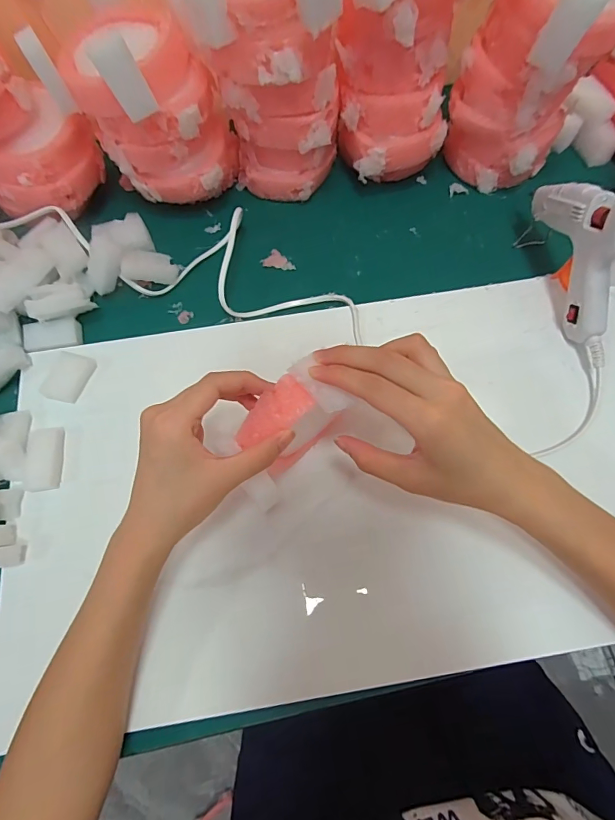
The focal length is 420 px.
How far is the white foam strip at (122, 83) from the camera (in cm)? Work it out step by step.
Endpoints: (95, 36), (145, 118)
Physical size ≈ 7.1 cm
Apparent size = √((145 − 95)² + (118 − 36)²) = 96 px
Distance from the camera = focal length × physical size ÷ apparent size = 420 × 7.1 ÷ 96 = 31.1 cm
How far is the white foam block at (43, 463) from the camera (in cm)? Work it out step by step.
Endpoints: (47, 428), (40, 491)
Physical size ≈ 5.1 cm
Apparent size = √((47 − 40)² + (491 − 428)²) = 63 px
Distance from the camera = focal length × physical size ÷ apparent size = 420 × 5.1 ÷ 63 = 34.0 cm
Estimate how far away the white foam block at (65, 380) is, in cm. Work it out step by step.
Endpoints: (81, 355), (54, 400)
Physical size ≈ 4.5 cm
Apparent size = √((81 − 54)² + (400 − 355)²) = 52 px
Distance from the camera = focal length × physical size ÷ apparent size = 420 × 4.5 ÷ 52 = 36.3 cm
